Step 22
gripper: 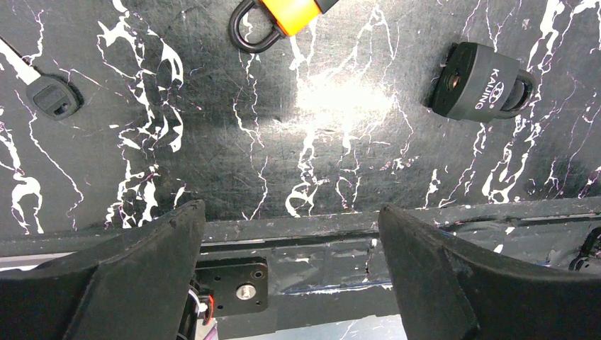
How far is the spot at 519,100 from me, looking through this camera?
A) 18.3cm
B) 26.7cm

B

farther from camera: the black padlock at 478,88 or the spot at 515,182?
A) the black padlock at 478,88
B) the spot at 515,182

B

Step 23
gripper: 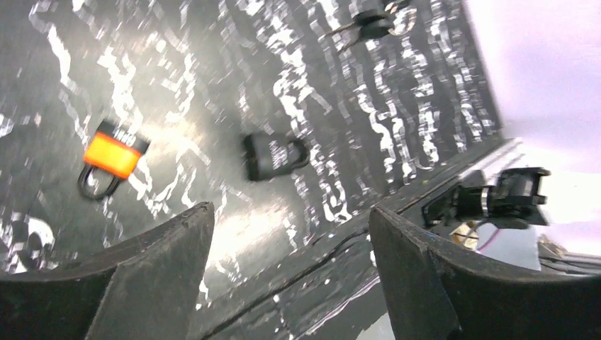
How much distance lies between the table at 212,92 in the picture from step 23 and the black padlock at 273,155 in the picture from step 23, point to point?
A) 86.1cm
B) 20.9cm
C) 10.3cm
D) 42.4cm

C

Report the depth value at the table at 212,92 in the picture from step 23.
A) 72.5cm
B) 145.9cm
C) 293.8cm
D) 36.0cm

D

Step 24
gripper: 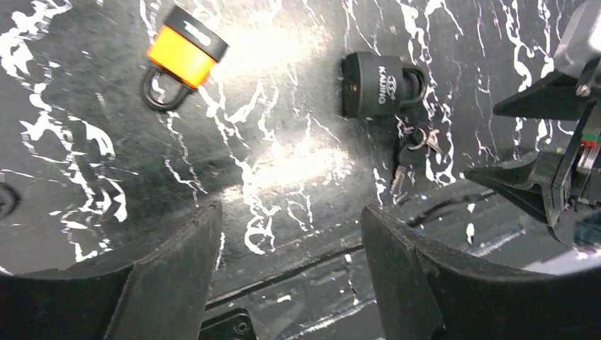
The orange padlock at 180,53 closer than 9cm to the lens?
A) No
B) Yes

A

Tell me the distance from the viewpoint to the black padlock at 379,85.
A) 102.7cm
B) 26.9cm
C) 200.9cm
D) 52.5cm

B

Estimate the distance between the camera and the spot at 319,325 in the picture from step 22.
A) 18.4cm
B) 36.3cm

B

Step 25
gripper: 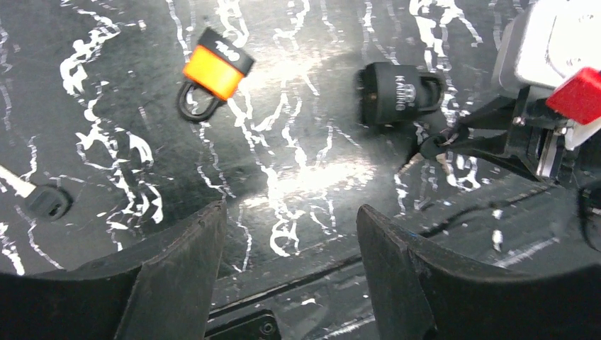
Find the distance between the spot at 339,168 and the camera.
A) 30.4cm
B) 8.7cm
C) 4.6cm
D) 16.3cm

A

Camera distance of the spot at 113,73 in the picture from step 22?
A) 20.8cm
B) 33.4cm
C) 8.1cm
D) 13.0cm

A

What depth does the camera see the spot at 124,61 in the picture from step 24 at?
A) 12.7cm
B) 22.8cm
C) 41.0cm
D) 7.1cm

B

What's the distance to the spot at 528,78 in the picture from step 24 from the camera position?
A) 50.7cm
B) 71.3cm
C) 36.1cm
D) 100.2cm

C

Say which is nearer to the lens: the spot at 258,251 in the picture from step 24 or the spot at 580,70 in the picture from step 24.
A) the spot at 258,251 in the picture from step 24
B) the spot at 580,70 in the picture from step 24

B

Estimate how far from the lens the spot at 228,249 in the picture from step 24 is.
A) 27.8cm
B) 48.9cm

A

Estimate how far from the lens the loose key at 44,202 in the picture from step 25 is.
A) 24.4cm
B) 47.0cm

A

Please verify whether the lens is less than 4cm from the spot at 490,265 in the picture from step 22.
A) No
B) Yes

A

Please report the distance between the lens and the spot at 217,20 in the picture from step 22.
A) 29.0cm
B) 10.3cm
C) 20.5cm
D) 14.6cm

C

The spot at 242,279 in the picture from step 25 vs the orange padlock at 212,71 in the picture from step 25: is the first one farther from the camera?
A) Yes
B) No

A

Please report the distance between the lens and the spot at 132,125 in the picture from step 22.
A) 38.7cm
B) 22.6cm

B

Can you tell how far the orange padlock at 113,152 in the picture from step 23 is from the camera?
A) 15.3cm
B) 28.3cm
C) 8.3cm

B

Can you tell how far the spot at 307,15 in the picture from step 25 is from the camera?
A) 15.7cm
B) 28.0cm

B

